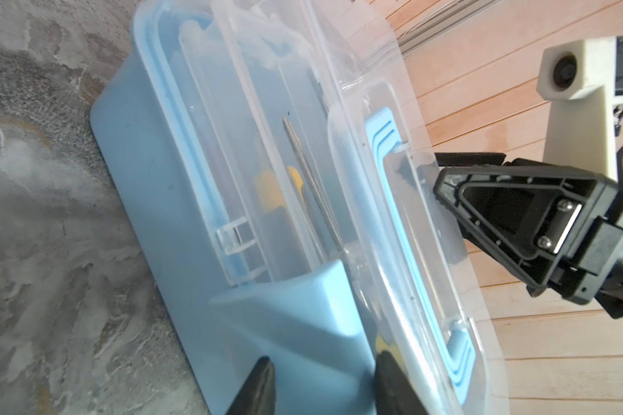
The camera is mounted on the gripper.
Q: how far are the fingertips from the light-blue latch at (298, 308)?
2.0 centimetres
